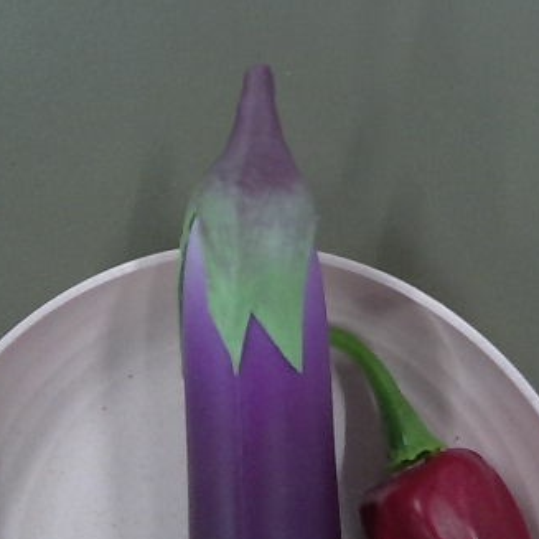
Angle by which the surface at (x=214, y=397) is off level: 30°
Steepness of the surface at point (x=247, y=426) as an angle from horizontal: 13°
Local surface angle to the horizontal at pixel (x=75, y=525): 8°
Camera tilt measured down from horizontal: 83°
